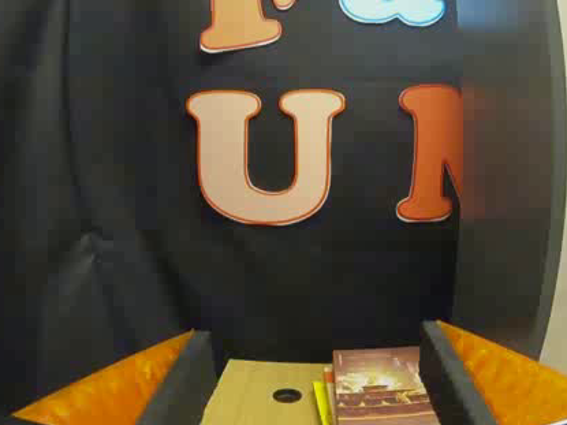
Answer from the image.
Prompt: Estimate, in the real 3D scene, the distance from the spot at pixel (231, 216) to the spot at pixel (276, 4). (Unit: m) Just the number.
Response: 0.567

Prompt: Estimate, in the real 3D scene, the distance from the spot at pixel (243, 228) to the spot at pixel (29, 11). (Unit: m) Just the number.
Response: 0.758

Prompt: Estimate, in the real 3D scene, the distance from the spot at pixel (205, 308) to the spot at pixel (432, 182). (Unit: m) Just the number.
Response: 0.625

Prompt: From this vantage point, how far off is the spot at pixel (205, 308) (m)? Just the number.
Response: 1.040

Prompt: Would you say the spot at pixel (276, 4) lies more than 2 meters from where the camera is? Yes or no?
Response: No.

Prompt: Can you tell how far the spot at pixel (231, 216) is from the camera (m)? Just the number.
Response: 0.982

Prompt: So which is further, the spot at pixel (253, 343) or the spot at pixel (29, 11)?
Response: spot at pixel (253, 343)

